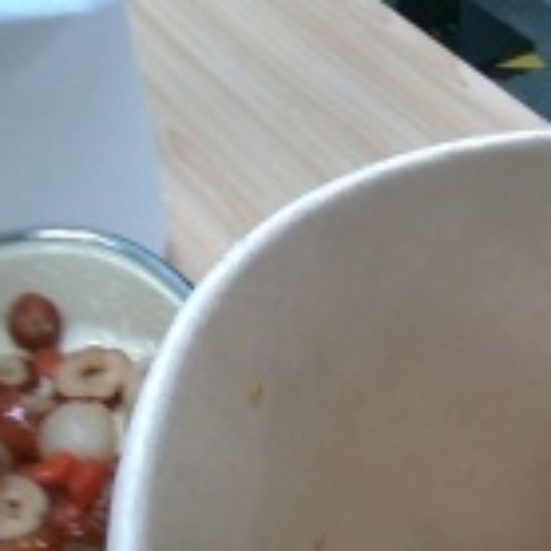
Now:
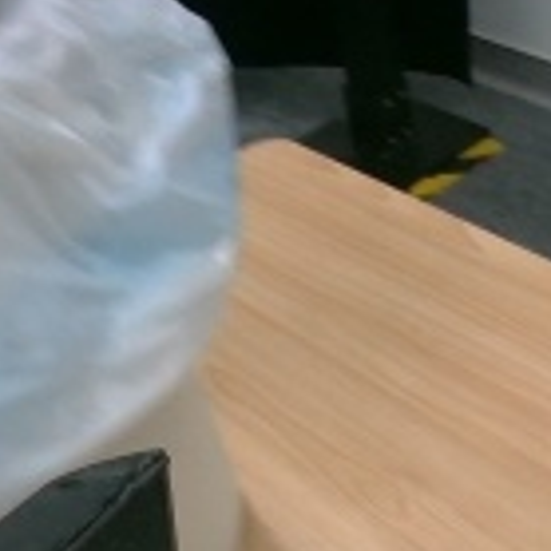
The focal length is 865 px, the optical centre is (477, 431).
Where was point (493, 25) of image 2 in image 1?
out of view
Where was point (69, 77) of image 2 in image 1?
out of view
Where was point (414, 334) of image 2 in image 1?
[378, 145]
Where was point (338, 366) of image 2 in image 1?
[297, 157]
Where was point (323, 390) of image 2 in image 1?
[276, 174]
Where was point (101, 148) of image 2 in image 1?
out of view
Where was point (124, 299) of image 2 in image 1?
out of view
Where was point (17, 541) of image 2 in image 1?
on the gripper
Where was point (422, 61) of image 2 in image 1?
out of view
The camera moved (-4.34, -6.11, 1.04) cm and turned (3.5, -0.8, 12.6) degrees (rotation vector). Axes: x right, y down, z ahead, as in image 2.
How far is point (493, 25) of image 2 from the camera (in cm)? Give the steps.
Same point in image 1: out of view, so can't triangulate
Estimated depth ≈ 174.5 cm
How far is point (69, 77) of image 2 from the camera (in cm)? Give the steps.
Same point in image 1: out of view, so can't triangulate
Estimated depth ≈ 20.9 cm
